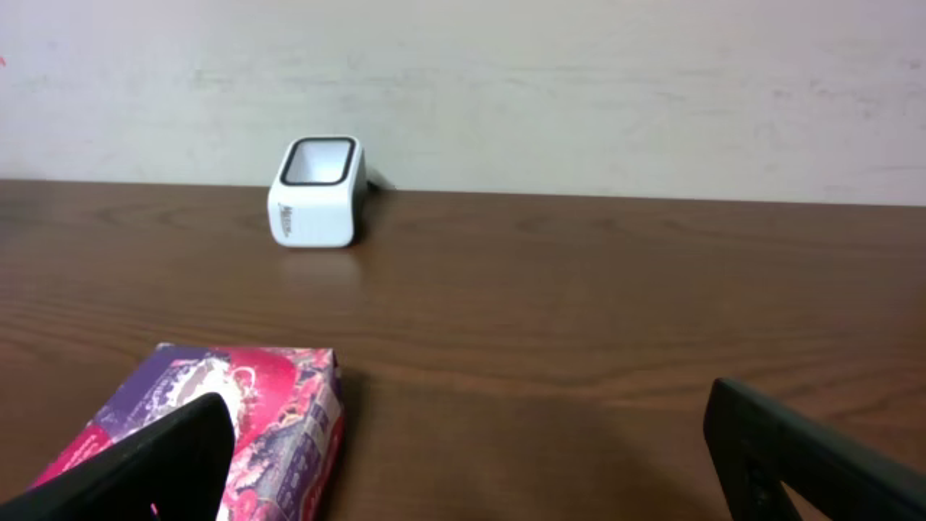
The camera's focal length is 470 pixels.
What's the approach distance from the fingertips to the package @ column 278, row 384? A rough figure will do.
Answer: 13 centimeters
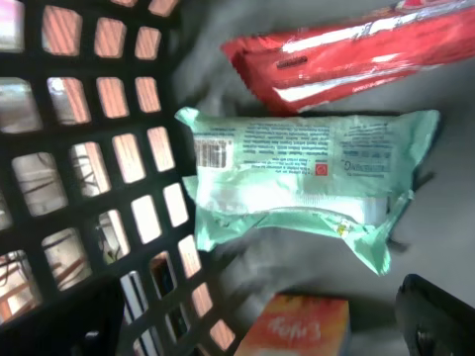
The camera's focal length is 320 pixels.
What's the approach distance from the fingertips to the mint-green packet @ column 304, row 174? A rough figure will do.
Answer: 7 centimeters
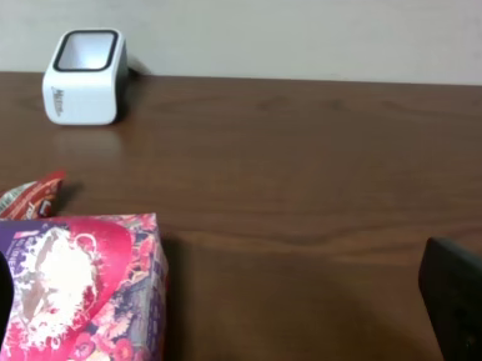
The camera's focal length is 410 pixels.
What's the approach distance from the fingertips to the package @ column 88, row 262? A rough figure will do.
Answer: 11 centimeters
